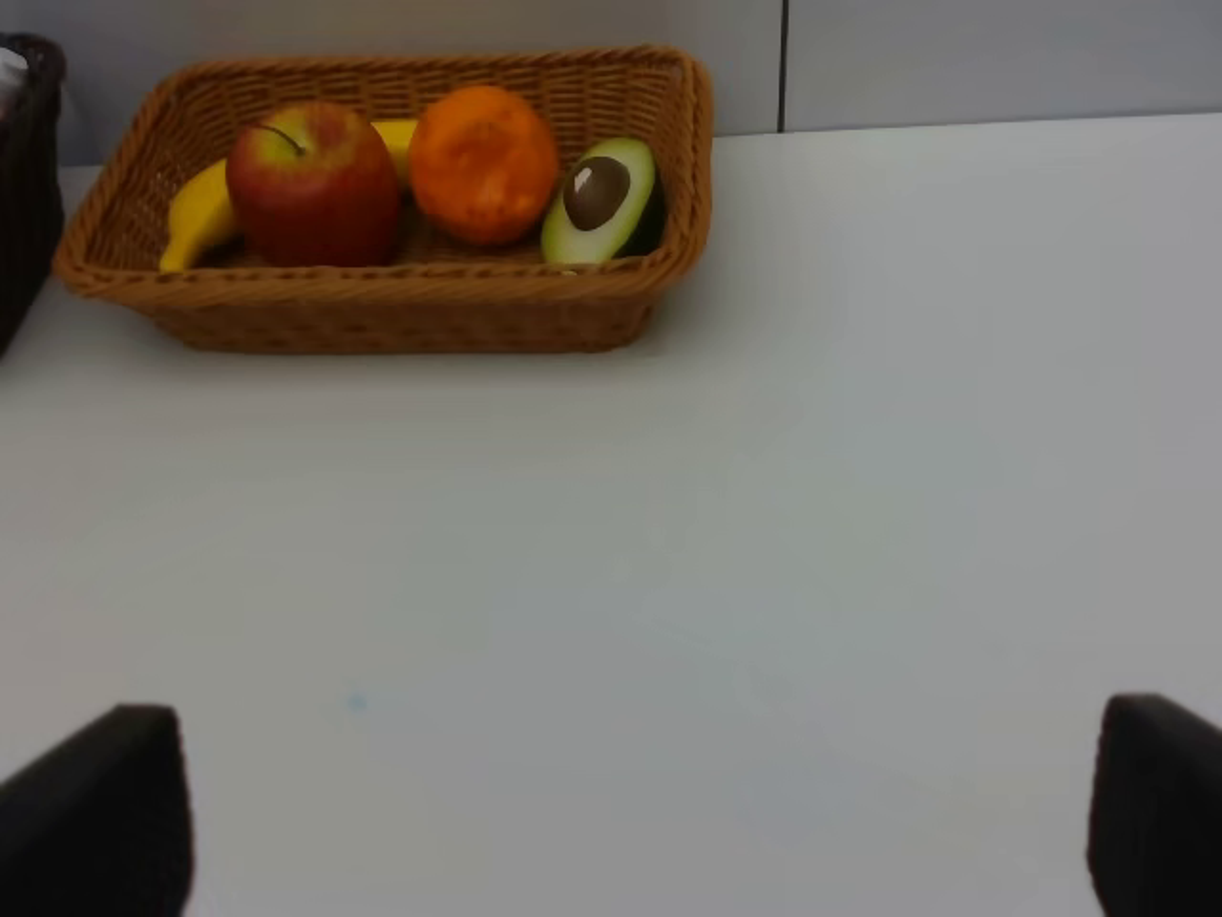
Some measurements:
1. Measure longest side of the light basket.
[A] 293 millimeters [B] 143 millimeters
A
